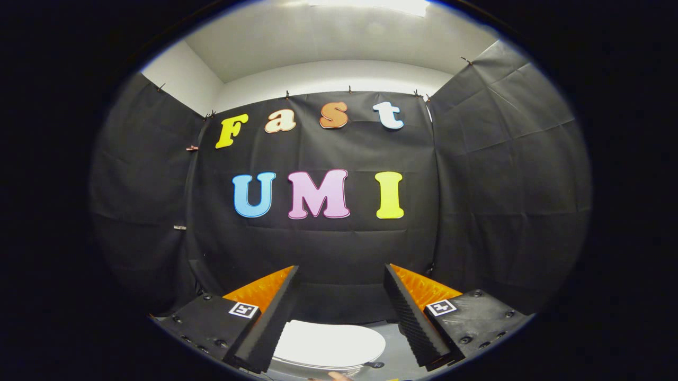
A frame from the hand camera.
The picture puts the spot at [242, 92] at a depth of 122.0 centimetres.
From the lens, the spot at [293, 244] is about 91.2 centimetres away.
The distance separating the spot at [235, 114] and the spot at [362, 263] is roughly 163.5 centimetres.
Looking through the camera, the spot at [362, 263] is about 89.0 centimetres away.
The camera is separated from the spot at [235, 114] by 111.1 centimetres.
